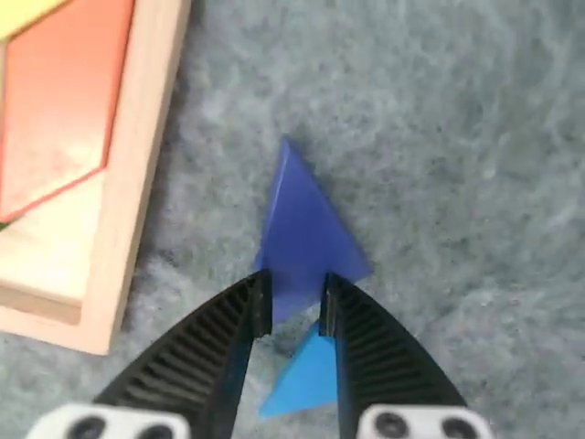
[request] In three-dimensional space, how far apart are the spot at x=385, y=415 and the spot at x=137, y=415, in centimetres? Answer in JSON.
[reply] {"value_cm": 4.3}
[request] In three-dimensional space, how far apart are the dark blue triangle located at x=306, y=230 and the spot at x=416, y=182, in centimetres? Answer in JSON.
[reply] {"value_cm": 3.2}
[request] In three-dimensional space, how far apart are the spot at x=477, y=213 and the spot at x=395, y=21, in centimetres? Answer in JSON.
[reply] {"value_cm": 5.5}
[request] In three-dimensional space, how far apart are the spot at x=76, y=103 and the spot at x=405, y=76, in centimetres? Answer in JSON.
[reply] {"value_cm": 7.8}
[request] Under 20 cm from the camera, the dark blue triangle located at x=306, y=230? Answer in JSON.
[reply] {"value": true}
[request] What distance separates the spot at x=385, y=415 from the camera, in centimetres? Answer in JSON.
[reply] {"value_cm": 7.3}
[request] Looking at this photo, what's the depth of the spot at x=477, y=213, in centimetres? Answer in JSON.
[reply] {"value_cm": 11.4}
